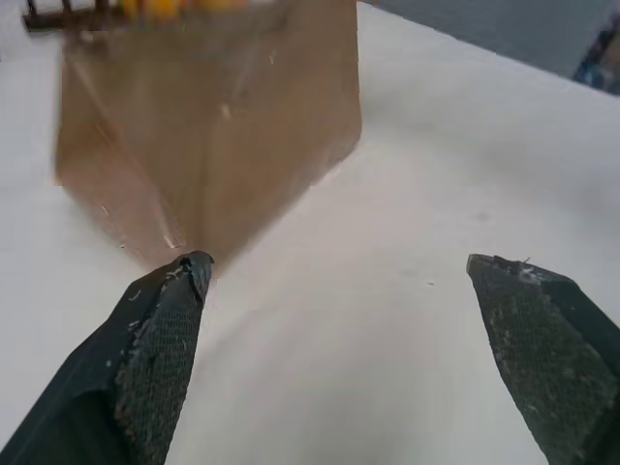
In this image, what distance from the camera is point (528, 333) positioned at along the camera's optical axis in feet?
0.251

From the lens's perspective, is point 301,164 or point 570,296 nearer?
point 570,296

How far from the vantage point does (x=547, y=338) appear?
0.071 meters

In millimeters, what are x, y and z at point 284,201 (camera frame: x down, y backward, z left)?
(-23, -267, 17)

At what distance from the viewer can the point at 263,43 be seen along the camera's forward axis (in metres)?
0.204

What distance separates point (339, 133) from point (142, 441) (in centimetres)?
27.6

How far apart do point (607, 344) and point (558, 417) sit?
0.017 meters

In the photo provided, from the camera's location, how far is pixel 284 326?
0.654 feet

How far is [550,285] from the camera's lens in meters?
0.073

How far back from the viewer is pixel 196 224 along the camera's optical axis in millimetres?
199

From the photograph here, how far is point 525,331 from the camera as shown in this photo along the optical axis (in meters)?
0.078

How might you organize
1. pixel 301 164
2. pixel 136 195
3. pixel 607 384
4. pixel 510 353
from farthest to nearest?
pixel 301 164, pixel 136 195, pixel 510 353, pixel 607 384

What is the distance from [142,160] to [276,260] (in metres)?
0.100

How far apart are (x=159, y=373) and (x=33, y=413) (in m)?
0.019

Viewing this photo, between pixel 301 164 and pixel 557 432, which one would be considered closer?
pixel 557 432

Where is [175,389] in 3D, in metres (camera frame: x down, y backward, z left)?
(0.032, -0.078, 0.027)

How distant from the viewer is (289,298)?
21.5cm

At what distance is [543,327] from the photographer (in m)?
0.072

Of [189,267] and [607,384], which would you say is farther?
[189,267]

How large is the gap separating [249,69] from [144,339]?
172mm

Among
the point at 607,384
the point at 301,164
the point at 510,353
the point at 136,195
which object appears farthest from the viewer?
the point at 301,164

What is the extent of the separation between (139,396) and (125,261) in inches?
6.87

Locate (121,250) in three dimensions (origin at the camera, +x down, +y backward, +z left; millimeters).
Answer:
(9, -223, 110)
